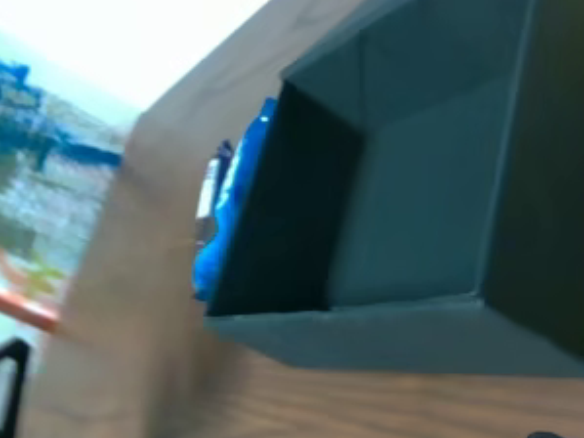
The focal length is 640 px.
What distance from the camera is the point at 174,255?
679 millimetres

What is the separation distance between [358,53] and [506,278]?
21.4 cm

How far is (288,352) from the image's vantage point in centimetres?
35.8

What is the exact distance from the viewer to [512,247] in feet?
0.746

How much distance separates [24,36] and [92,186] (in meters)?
0.284

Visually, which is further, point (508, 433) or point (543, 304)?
point (508, 433)

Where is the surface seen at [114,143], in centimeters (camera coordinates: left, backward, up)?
(32.4, -112.6, 13.7)

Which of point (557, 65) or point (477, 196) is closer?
point (557, 65)

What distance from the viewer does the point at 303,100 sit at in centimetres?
43.7

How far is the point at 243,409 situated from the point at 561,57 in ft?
0.961

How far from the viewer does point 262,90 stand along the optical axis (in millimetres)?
696

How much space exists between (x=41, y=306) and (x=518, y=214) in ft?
3.028

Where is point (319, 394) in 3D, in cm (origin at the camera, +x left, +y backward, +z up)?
(-1.5, -38.3, -10.5)

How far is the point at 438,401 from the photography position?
12.34 inches

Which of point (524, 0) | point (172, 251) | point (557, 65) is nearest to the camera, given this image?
point (557, 65)

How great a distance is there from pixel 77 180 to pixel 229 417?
0.740 m

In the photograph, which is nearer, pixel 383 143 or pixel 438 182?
pixel 438 182

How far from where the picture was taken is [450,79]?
39.7 centimetres

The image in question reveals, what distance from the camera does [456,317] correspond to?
23.3 centimetres

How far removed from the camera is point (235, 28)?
2.927 feet

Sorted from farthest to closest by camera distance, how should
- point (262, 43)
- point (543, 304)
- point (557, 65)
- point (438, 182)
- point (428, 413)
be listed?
point (262, 43) > point (438, 182) > point (428, 413) > point (557, 65) > point (543, 304)

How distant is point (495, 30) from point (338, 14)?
11.36 inches

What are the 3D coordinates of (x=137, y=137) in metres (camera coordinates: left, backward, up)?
(0.270, -1.085, 0.141)
